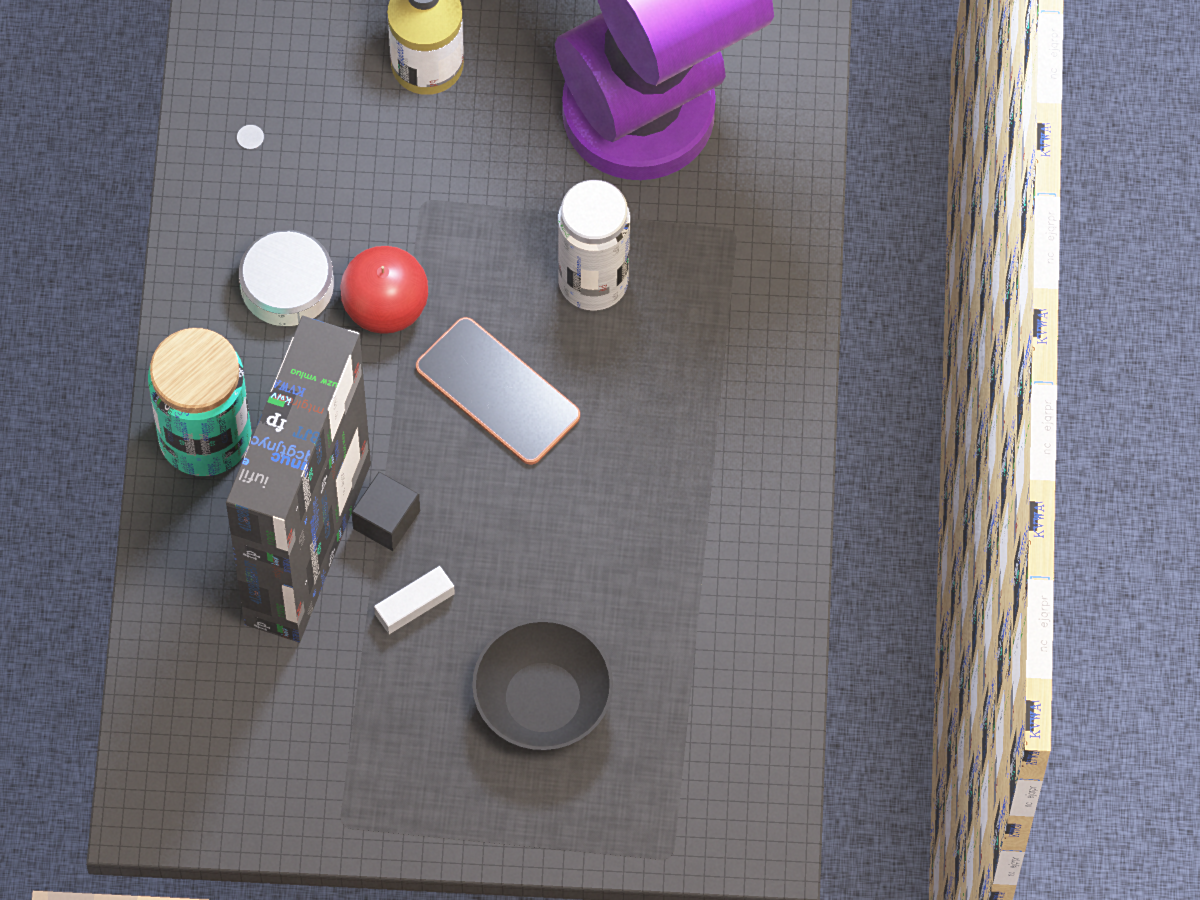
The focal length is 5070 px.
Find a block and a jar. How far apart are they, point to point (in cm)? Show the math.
Block: at (414, 600), depth: about 448.2 cm
Jar: at (593, 245), depth: about 449.9 cm
Offset across the image: about 35.2 cm
Depth offset = 449.9 - 448.2 = 1.7 cm
Total distance = sqrt(offset across the image^2 + depth offset^2) = sqrt(35.2^2 + 1.7^2) = 35.2 cm
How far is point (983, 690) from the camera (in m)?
4.55
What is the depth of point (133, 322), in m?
5.54
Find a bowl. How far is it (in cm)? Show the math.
Position in the image: (542, 684)
Opposite edges: (495, 732), (590, 636)
Size in pixels = sqrt((590 - 495)^2 + (732 - 636)^2) = 135 px
Real size: about 11.9 cm
Depth = focal length * real size / size in pixels = 5070 * 11.9 / 135 = 446.9 cm
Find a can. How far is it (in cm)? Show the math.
Position in the image: (286, 277)
Opposite edges: (286, 230), (286, 326)
Size in pixels = 326 - 230 = 96 px
Real size: about 8.9 cm
Depth = focal length * real size / size in pixels = 5070 * 8.9 / 96 = 470.0 cm
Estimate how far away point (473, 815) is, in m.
4.42
